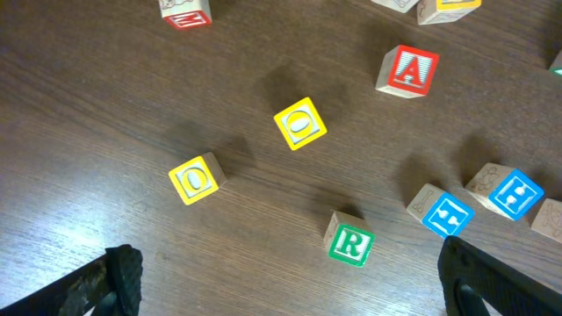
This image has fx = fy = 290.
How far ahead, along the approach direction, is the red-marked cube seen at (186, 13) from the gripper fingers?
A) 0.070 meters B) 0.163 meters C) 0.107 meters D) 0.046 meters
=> B)
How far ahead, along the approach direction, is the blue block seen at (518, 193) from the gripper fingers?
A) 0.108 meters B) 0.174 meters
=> A)
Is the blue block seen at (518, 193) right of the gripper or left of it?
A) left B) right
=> B)
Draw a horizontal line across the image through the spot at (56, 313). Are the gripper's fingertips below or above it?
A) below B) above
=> B)
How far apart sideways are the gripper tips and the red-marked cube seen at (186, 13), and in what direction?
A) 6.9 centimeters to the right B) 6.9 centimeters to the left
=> B)
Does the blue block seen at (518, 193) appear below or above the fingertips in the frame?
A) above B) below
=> A)
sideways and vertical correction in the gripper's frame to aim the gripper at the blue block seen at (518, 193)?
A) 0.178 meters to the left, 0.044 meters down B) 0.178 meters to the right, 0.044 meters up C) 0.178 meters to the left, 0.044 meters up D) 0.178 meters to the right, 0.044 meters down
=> D)
